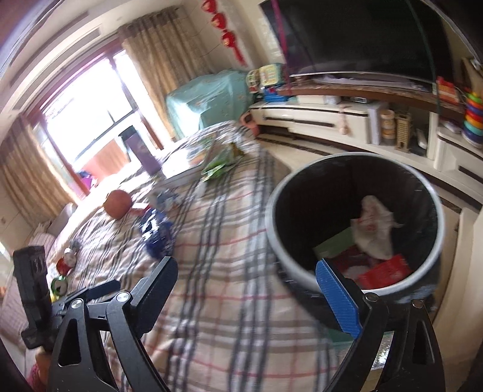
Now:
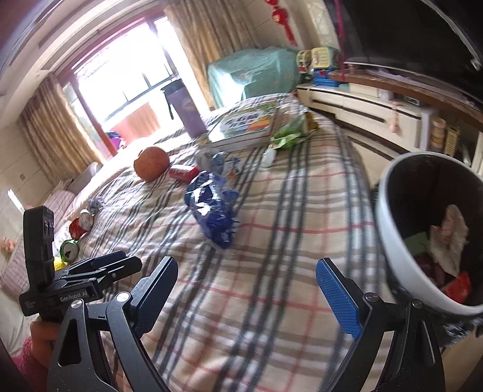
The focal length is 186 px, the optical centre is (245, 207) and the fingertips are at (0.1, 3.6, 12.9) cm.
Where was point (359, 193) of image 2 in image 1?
[260, 208]
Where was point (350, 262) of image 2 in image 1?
[247, 262]
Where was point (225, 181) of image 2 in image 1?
[166, 214]
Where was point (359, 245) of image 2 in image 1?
[254, 248]
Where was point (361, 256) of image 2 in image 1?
[254, 256]
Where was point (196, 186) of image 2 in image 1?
[144, 221]
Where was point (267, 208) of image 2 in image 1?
[195, 231]
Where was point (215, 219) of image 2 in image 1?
[152, 244]
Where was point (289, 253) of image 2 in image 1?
[208, 261]
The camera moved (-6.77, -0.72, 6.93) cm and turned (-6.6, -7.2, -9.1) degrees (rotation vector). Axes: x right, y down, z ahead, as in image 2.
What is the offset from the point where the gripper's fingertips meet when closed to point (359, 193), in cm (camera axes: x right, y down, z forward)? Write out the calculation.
In image 1: (260, 208)
Lens distortion: too large to triangulate
Depth ≈ 17.0 cm
Right of the camera ≈ 12.0 cm
Down from the camera ≈ -1.4 cm
From the fingertips = (right, down, depth) - fingertips = (12.0, -1.4, 17.0) - (0.1, 3.6, 12.9) = (11.9, -5.0, 4.1) cm
Between the fingers? no
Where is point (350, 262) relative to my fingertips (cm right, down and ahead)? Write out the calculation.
In image 1: (247, 262)
Lens distortion: too large to triangulate
Depth ≈ 13.3 cm
Right of the camera ≈ 8.8 cm
Down from the camera ≈ 4.7 cm
From the fingertips = (right, down, depth) - fingertips = (8.8, 4.7, 13.3) - (0.1, 3.6, 12.9) = (8.7, 1.1, 0.4) cm
Between the fingers? no
